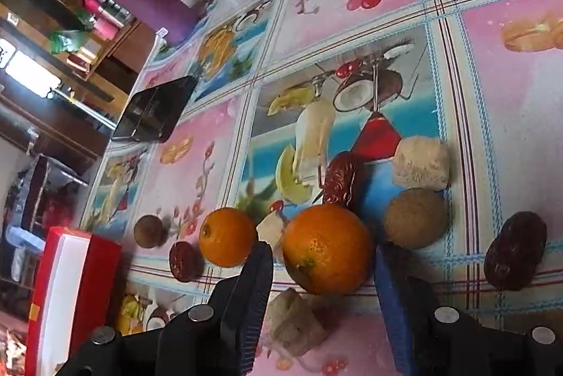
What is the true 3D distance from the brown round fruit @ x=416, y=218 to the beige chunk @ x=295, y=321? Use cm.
5.9 centimeters

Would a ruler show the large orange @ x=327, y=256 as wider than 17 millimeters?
Yep

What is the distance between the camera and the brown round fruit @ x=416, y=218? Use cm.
11.3 centimeters

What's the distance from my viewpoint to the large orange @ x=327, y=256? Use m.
0.113 meters

